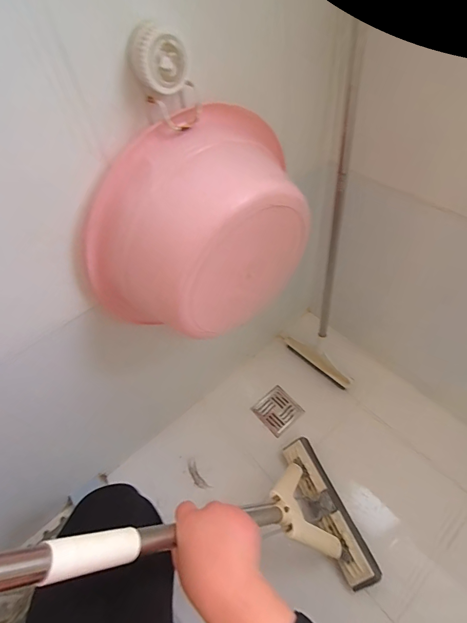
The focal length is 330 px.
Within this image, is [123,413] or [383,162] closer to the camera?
[123,413]

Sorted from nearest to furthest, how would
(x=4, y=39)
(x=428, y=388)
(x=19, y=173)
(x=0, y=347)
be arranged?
(x=4, y=39) → (x=19, y=173) → (x=0, y=347) → (x=428, y=388)

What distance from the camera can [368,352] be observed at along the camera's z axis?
2.874ft

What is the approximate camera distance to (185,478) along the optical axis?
805 mm

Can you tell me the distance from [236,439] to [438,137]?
0.874 metres

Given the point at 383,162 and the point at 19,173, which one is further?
the point at 383,162

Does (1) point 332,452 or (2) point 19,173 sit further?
(1) point 332,452

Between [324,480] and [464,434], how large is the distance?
0.303m

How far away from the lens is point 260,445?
0.842 meters

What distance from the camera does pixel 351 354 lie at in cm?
90.3

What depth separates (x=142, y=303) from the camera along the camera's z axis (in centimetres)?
47.4

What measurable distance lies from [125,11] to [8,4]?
0.333ft

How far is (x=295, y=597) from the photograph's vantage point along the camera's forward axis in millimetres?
659

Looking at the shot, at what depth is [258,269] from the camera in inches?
18.76

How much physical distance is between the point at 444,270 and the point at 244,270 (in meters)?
0.593

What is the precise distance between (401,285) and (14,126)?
0.835 metres

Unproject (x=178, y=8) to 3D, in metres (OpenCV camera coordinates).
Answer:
(-0.060, -0.330, 0.361)

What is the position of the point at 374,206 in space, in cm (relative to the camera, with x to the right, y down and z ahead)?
(37.0, -27.6, 86.8)

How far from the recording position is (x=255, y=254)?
0.445m

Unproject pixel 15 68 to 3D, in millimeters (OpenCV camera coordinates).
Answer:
(-199, -221, 302)

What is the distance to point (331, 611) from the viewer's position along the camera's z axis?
63.1 cm

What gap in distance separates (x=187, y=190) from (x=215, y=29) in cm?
21.9

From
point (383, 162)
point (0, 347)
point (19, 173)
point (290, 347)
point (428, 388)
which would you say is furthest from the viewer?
point (290, 347)
